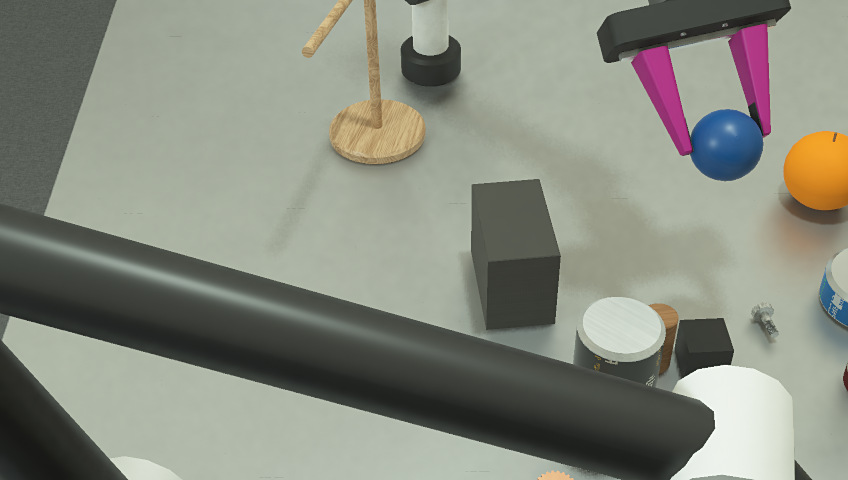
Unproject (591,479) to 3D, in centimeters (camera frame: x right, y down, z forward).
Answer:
(13.2, 18.8, 89.8)

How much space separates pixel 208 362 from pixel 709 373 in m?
0.260

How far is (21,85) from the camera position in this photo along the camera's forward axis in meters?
2.960

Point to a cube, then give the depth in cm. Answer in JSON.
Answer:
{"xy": [702, 345], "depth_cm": 94.9}

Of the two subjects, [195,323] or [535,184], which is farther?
[535,184]

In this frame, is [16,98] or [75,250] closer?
[75,250]

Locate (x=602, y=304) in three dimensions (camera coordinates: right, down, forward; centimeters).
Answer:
(13.6, 4.9, 86.9)

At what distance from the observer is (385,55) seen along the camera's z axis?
4.423 ft

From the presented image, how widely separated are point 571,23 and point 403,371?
92.6cm

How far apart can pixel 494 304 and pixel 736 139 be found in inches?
10.02

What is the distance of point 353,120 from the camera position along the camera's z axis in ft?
4.038

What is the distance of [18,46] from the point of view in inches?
121.98

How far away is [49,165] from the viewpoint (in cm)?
271.0

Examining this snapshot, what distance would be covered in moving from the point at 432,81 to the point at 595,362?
1.751ft

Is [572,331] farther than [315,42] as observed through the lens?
Yes

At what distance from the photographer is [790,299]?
3.407 ft

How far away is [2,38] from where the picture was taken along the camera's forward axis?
10.268 feet

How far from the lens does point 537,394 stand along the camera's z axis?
1.828ft

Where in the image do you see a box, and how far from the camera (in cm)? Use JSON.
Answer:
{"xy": [514, 254], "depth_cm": 96.6}
